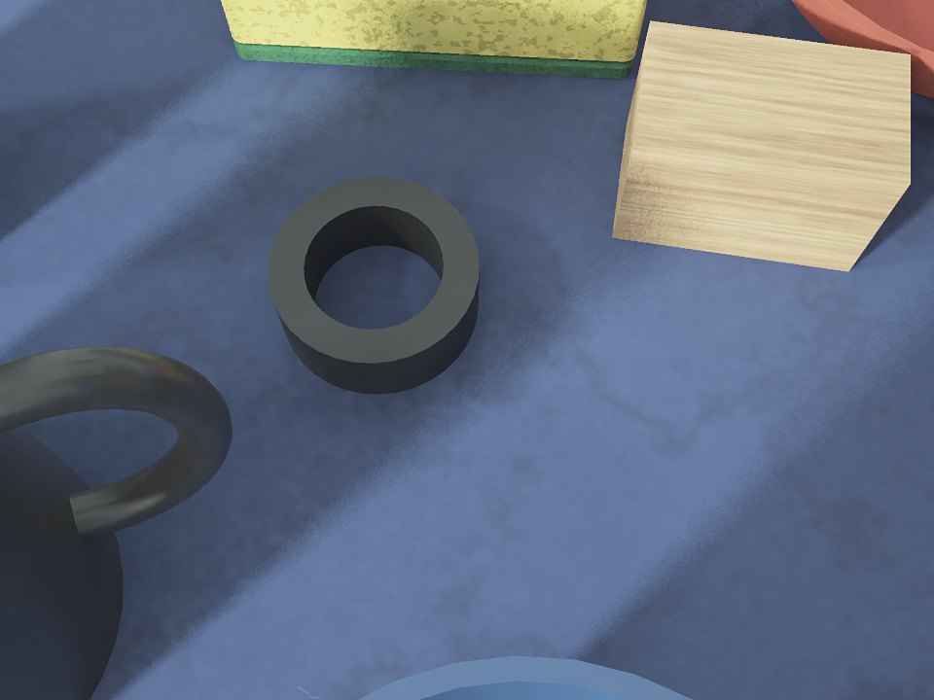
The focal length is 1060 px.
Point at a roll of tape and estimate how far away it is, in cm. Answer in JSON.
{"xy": [361, 227], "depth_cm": 25.6}
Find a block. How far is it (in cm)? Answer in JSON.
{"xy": [764, 146], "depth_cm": 22.9}
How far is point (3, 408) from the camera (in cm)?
15.5
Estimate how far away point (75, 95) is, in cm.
28.4
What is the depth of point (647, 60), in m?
0.24
